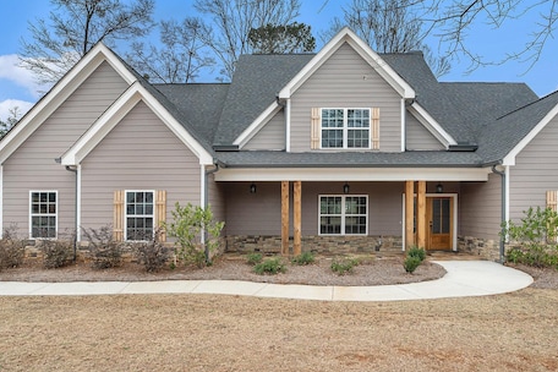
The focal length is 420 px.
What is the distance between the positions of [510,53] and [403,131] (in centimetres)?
998

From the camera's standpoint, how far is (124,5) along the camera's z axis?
23.6m

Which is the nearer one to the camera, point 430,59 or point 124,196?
point 124,196

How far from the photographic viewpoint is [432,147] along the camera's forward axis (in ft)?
45.0

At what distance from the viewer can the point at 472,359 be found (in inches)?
185

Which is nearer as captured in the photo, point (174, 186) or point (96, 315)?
point (96, 315)

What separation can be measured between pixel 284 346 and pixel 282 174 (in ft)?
25.2

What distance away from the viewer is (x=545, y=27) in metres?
3.49

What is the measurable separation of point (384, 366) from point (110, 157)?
9894 mm

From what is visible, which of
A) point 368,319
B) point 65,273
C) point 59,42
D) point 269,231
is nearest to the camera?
point 368,319

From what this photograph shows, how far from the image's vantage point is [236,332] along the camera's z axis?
595 cm

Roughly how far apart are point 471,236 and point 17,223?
13.9 meters

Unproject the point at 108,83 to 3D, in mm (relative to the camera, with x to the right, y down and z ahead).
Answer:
(-5279, -3203, 13706)

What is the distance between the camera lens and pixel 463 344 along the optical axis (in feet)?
17.1

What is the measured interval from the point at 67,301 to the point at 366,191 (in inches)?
364

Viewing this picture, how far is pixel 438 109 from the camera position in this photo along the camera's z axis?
1502 centimetres

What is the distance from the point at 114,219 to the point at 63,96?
4.51 metres

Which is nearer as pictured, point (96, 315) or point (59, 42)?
point (96, 315)

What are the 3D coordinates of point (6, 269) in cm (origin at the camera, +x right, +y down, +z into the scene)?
(-676, 209, 1136)

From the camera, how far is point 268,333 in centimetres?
586

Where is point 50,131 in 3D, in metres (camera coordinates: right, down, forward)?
(-6.89, -1.67, 13.58)

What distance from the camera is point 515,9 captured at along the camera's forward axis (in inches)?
142

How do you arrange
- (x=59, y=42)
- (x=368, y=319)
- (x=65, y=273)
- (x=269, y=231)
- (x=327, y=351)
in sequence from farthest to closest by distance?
(x=59, y=42), (x=269, y=231), (x=65, y=273), (x=368, y=319), (x=327, y=351)
